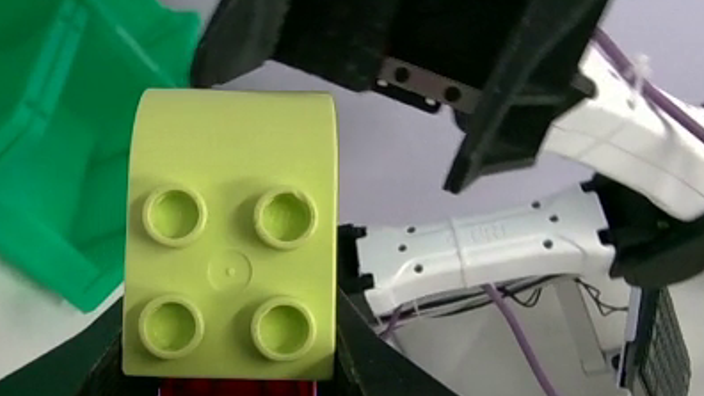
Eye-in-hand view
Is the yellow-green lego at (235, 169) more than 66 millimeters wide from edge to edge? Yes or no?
no
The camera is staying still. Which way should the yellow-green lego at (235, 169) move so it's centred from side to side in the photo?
right
